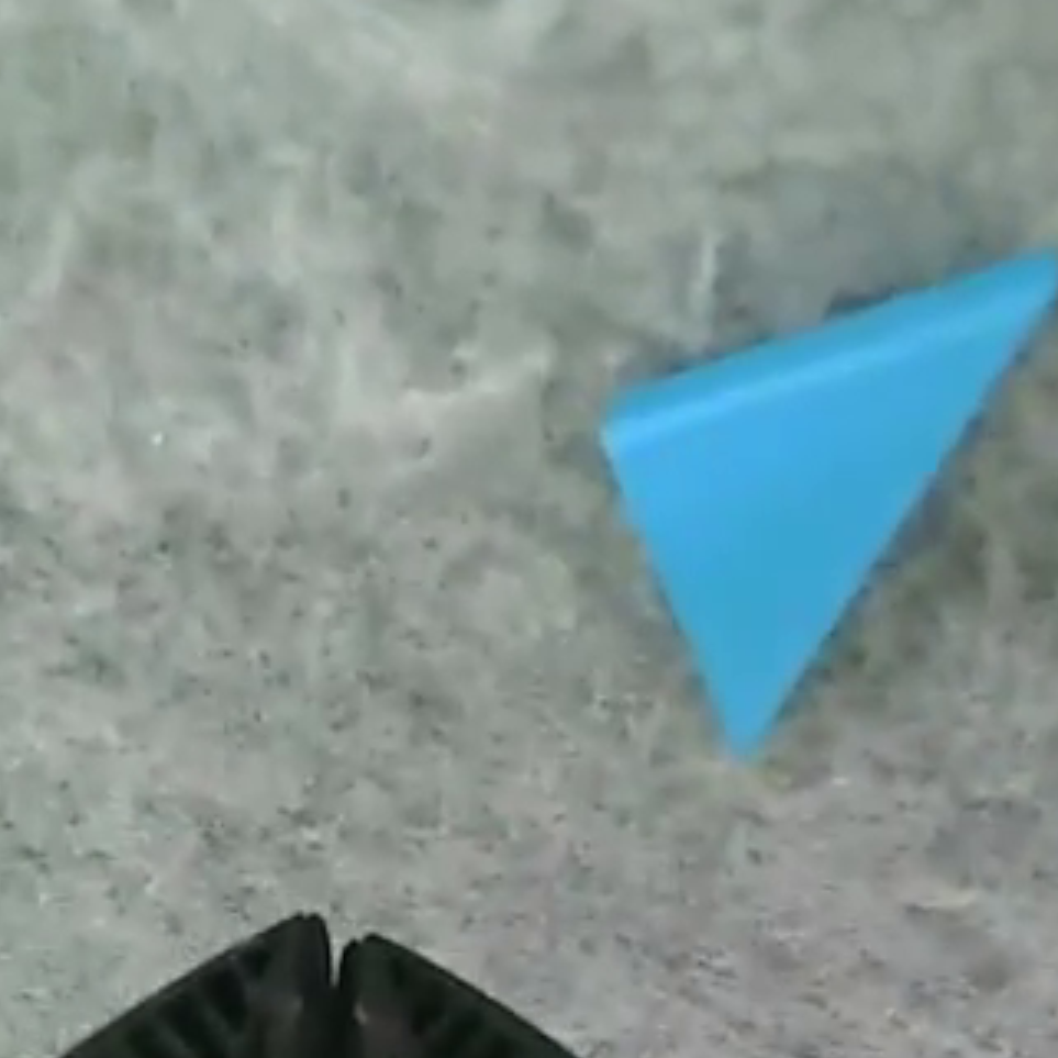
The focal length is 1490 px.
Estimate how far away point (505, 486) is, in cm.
13.7
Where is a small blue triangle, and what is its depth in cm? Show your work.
Location: (822, 476)
Edge pixels: (699, 366), (912, 511)
Size in pixels = sqrt((912 - 699)^2 + (511 - 366)^2) = 258 px
Physical size ≈ 2.1 cm
Distance = focal length * physical size / size in pixels = 1490 * 2.1 / 258 = 12.1 cm
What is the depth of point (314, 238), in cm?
12.8
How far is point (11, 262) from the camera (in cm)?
13.5
